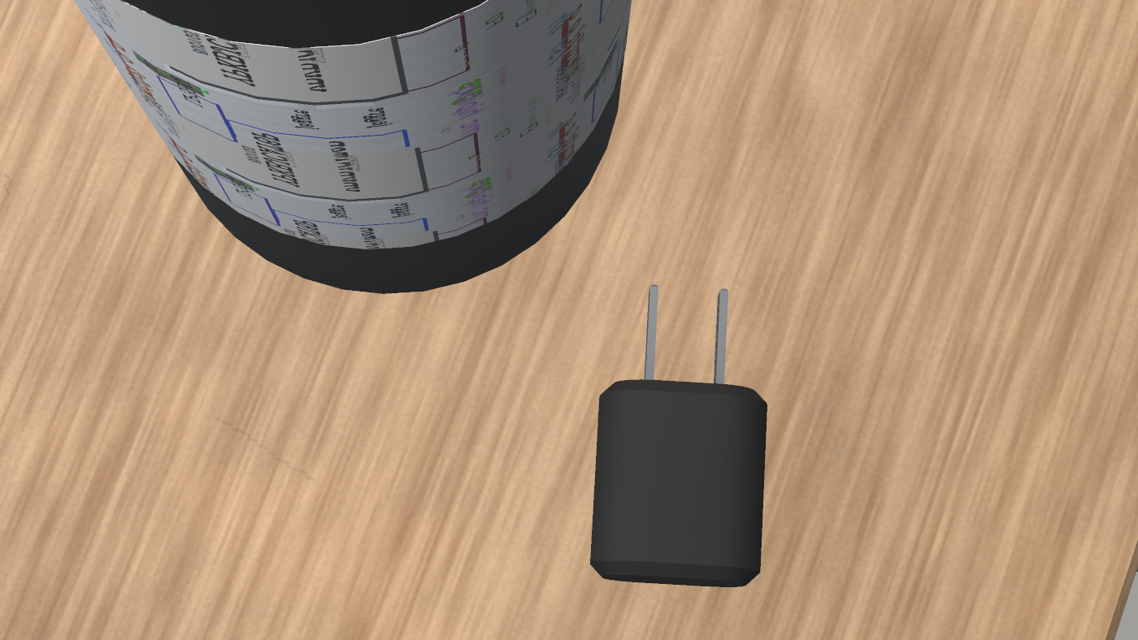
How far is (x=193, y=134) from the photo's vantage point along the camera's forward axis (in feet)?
1.116

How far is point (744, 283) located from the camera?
1.412 ft

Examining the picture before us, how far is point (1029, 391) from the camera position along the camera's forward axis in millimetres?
427

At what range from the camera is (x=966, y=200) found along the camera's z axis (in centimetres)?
43.4

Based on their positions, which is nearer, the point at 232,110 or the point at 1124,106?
the point at 232,110

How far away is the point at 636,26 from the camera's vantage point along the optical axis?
1.441 ft

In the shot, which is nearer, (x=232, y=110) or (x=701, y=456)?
(x=232, y=110)

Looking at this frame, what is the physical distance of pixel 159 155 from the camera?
0.434 meters

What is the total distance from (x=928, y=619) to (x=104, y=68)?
0.611 feet

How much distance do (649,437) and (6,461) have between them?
0.393 feet

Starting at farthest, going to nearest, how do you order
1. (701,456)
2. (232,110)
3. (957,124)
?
1. (957,124)
2. (701,456)
3. (232,110)

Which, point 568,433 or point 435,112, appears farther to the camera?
point 568,433

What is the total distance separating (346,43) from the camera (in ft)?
0.907

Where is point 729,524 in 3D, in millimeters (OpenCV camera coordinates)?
(28, 36, 400)

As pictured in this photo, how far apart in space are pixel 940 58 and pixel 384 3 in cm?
19.7

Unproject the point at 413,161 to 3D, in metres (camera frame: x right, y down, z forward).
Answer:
(-0.023, -0.023, 0.336)

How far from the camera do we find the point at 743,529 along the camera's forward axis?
1.316 feet

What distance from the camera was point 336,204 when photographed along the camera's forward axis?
1.175 ft

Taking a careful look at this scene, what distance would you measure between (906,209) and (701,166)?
4.0 centimetres

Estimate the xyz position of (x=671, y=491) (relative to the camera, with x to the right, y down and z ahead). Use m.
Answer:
(0.018, 0.030, 0.401)

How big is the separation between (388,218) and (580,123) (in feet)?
0.118

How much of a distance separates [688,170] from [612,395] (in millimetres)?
52

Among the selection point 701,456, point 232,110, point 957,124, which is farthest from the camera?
point 957,124
